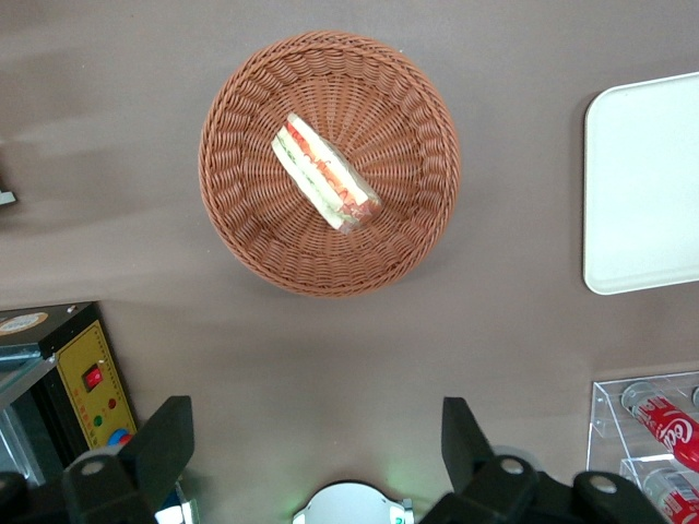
Relative to my gripper, is the basket weave at (x=363, y=95) on the left or the right?
Right
What is the remaining forward travel for the fingers to reach the basket weave at (x=363, y=95)?
35.9 centimeters
wrist cam: the basket weave at (x=363, y=95) above or below the jaws' center line, how far
Up by 19.4 centimeters
